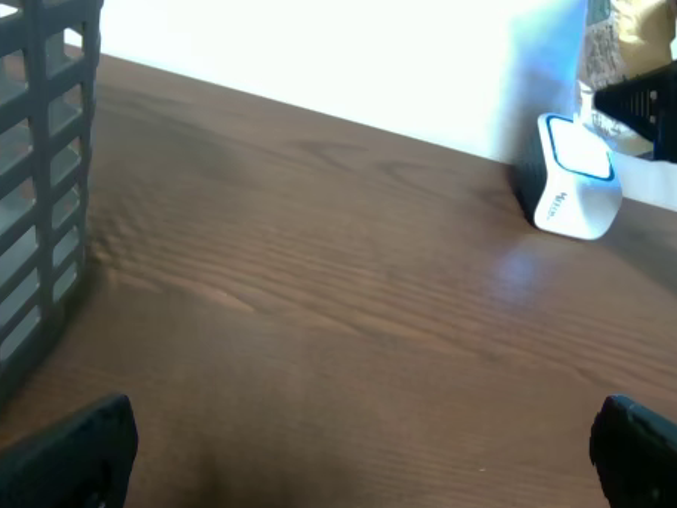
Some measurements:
depth order the point at x=132, y=70 vs the point at x=273, y=356 - farther: point at x=132, y=70
front-most of the point at x=461, y=114, the point at x=329, y=298: point at x=329, y=298
viewer distance to the point at x=33, y=341 (mm): 231
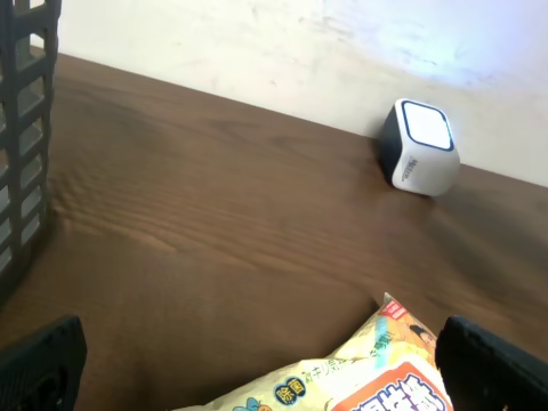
depth order the point at x=385, y=300 vs the point at x=507, y=301 - farther: point at x=507, y=301
front-most of the point at x=45, y=70, the point at x=432, y=301: point at x=45, y=70
viewer distance to the point at x=386, y=102 (mm): 579
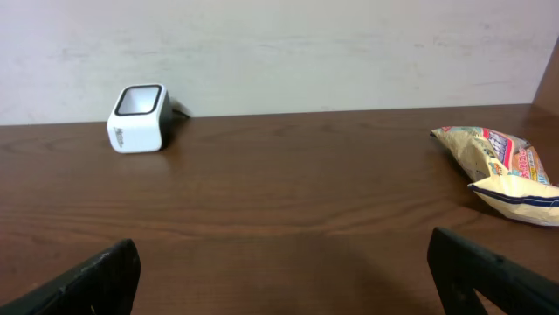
depth order the point at x=448, y=22 vs the point at x=383, y=286 - farther: point at x=448, y=22
front-most of the point at x=22, y=213, the point at x=43, y=91: point at x=22, y=213
viewer distance to the point at x=499, y=180 (mm): 289
